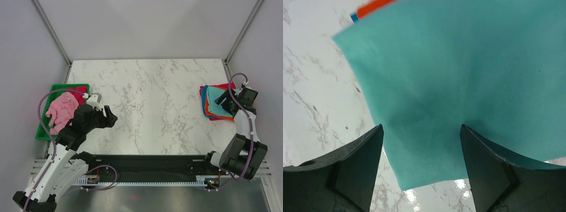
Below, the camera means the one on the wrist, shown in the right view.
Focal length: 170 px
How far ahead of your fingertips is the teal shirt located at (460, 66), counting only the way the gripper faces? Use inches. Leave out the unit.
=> 1.7
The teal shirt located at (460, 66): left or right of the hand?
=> right
